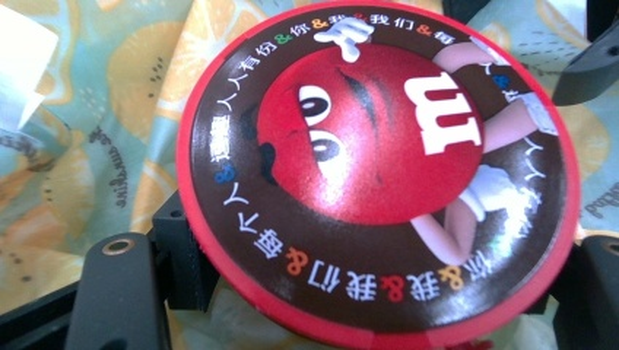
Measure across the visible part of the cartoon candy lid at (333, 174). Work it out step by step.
Real size ~ 8.7 cm
Edges: (178, 174), (575, 174)
Apparent size = 575 - 178 = 397 px
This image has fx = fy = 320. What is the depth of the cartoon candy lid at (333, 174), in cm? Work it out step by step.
Depth = focal length * real size / apparent size = 320 * 8.7 / 397 = 7.0 cm
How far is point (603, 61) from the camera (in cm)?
8.7
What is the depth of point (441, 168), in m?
0.069
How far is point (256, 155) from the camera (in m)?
0.069
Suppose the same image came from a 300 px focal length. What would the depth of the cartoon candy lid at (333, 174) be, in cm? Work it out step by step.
Depth = focal length * real size / apparent size = 300 * 8.7 / 397 = 6.6 cm
